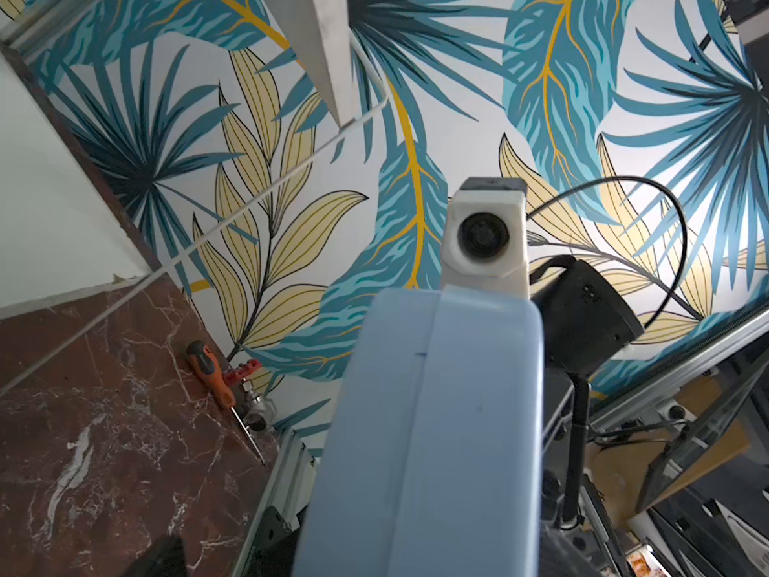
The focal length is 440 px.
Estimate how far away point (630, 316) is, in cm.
25.1
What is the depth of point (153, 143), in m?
0.72
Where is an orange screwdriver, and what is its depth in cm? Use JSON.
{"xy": [200, 358], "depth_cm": 60.2}
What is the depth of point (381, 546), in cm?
7.2
